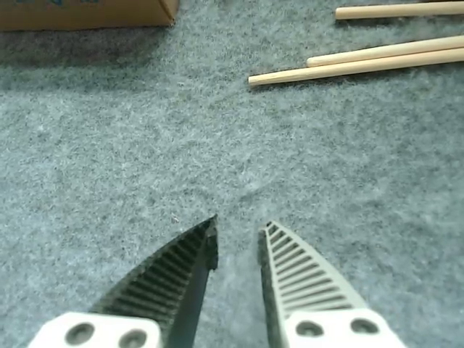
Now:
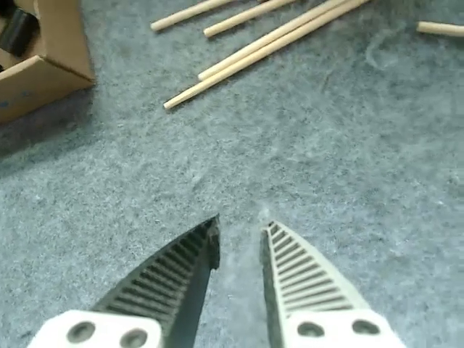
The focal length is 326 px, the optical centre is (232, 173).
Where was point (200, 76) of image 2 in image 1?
[308, 61]
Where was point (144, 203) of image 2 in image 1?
[169, 190]
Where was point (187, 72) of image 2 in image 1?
[293, 51]
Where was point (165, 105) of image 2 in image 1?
[249, 79]
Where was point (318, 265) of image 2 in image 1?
on the gripper
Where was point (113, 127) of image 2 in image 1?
[172, 82]
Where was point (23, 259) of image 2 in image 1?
out of view
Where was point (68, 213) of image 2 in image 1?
[68, 163]
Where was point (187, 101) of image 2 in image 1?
[279, 85]
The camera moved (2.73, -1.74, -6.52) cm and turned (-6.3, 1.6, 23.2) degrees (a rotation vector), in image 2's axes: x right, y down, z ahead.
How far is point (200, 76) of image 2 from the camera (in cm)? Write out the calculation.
Same point in image 1: (308, 61)
Lens distortion: small
Without the rotation = (308, 61) rotated by (6.3, -1.6, -23.2) degrees = (242, 0)
Disparity in y = 0 - 76 = -76 px
Pixels from centre = 0 - 173 = -173 px
Depth = (focal length * move down - pixels from centre * move ahead) / disparity = (326 * (-1.74) - (-173) * (-6.52)) / (-76) = (-567.24 - 1127.96) / (-76) = -1695.2 / (-76) = 22.3 cm
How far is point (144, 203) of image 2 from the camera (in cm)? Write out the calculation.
Same point in image 1: (169, 190)
Lens distortion: small
Without the rotation = (169, 190) rotated by (6.3, -1.6, -23.2) degrees = (165, 180)
Disparity in y = 180 - 203 = -23 px
Pixels from centre = 180 - 173 = 7 px
Depth = (focal length * move down - pixels from centre * move ahead) / disparity = (326 * (-1.74) - 7 * (-6.52)) / (-23) = (-567.24 - (-45.64)) / (-23) = -521.6 / (-23) = 22.7 cm
